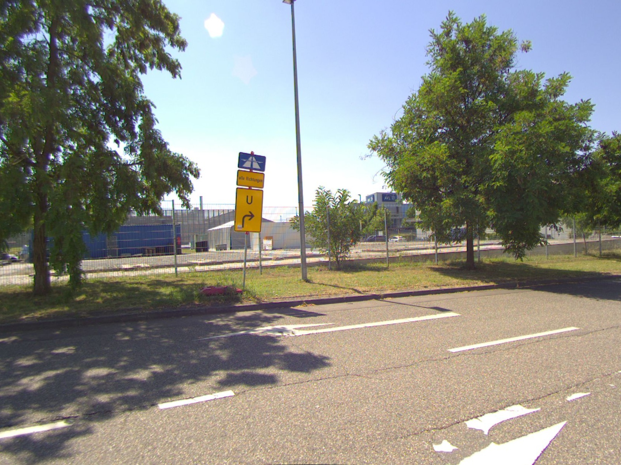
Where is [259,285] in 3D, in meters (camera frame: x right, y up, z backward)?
(-1.21, -1.20, -8.97)

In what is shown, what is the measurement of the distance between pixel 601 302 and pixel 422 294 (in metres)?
3.79

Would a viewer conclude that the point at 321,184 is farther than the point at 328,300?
Yes

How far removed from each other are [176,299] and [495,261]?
1321 centimetres

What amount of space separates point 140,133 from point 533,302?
28.7 ft

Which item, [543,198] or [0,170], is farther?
[543,198]

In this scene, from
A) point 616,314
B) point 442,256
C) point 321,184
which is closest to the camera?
point 616,314

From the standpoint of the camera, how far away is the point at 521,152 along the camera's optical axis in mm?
10925

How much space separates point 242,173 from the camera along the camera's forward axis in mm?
8068

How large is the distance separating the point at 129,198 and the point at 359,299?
5.05m

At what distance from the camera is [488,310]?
7.43 metres

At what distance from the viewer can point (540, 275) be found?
1222cm

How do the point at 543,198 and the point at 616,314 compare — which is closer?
the point at 616,314

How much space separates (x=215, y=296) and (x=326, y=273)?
418 cm

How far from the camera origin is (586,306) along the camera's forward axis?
795cm

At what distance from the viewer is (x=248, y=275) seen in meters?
10.6

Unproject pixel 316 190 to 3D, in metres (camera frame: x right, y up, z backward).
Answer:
(0.23, 1.53, -14.54)

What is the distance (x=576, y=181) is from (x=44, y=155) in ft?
51.0

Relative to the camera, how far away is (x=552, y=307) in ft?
25.5

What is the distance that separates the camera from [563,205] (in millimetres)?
11161

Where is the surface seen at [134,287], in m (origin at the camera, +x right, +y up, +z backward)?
(-3.93, -1.18, -8.52)

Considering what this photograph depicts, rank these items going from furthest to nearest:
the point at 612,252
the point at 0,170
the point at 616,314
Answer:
the point at 612,252 > the point at 616,314 > the point at 0,170

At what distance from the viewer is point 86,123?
28.0 ft
